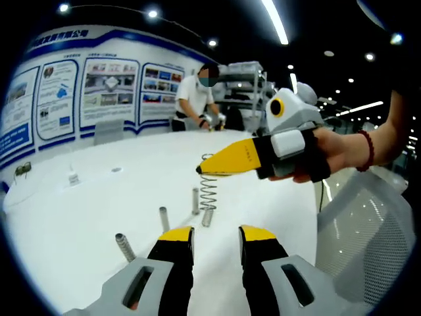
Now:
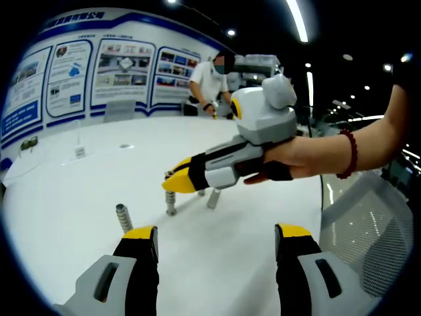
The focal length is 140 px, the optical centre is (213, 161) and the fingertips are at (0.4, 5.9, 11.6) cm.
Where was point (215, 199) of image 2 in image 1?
[209, 217]
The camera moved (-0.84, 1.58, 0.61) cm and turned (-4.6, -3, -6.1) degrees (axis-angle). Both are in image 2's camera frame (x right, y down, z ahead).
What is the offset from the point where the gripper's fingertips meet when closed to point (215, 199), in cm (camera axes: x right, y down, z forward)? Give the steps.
Match in image 1: (209, 217)
Lens distortion: small
Corrected for the turn = (209, 217) rotated by (4.6, 3, 6.1) degrees = (211, 204)
Parallax in y = 204 - 199 = 5 px, too small to triangulate
Estimated depth ≈ 25.0 cm
Right of the camera ≈ 0.3 cm
Down from the camera ≈ 7.1 cm
From the fingertips = (right, down, depth) - fingertips = (0.3, 7.1, 25.0) - (0.4, 5.9, 11.6) = (-0.1, 1.2, 13.4) cm
Would closing now pinch that exact spot? no
